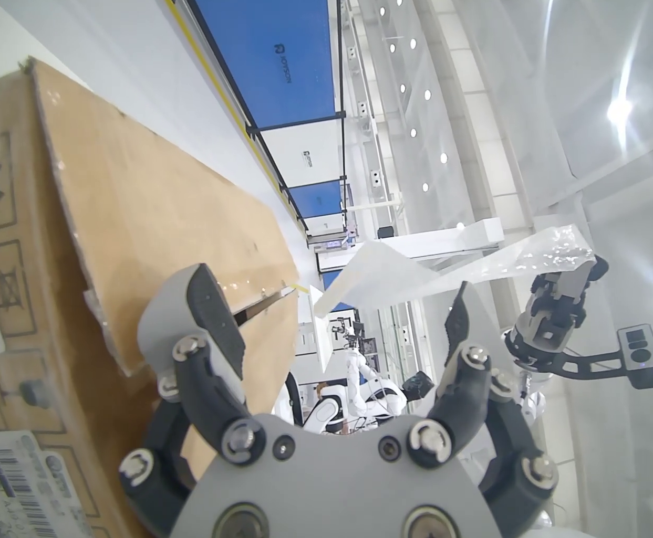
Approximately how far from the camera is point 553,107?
377.0 centimetres

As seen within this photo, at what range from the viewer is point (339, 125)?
2904mm

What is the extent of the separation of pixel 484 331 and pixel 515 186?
20.398 feet

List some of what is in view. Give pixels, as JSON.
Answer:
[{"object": "tape", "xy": [466, 273]}]

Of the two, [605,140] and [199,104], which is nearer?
[199,104]

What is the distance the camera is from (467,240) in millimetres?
5275

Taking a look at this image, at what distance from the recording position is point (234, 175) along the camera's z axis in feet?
7.694

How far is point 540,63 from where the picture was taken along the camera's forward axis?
3.762 metres

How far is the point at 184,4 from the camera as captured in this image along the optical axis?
1.680 metres

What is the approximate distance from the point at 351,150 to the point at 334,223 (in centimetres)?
243.6

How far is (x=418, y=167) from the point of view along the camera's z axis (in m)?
6.900

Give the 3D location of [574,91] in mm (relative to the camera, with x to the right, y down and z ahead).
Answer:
(3841, -2787, 3350)

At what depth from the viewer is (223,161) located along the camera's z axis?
216.2cm

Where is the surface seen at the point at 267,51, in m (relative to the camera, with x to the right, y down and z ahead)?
(-0.495, -1.806, 2.025)

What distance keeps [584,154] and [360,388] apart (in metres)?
4.943

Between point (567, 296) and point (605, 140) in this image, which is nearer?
point (567, 296)

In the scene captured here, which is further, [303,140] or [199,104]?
[303,140]

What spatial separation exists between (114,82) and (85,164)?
1479mm
